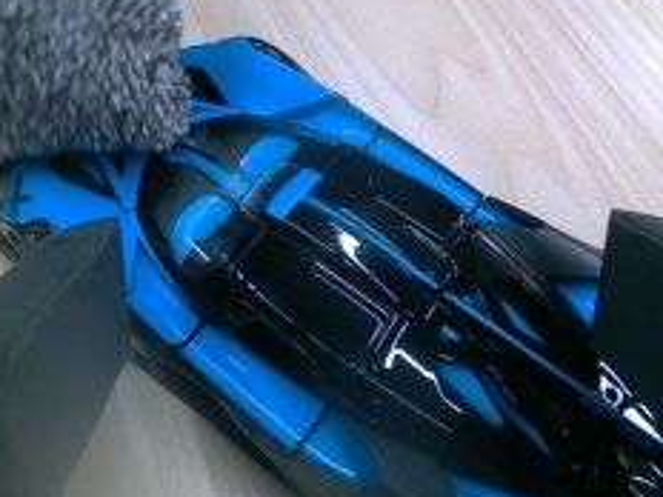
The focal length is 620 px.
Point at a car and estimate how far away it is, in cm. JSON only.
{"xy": [361, 304], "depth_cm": 10.1}
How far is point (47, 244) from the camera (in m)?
0.08
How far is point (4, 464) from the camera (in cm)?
6.1
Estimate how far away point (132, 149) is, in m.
0.12
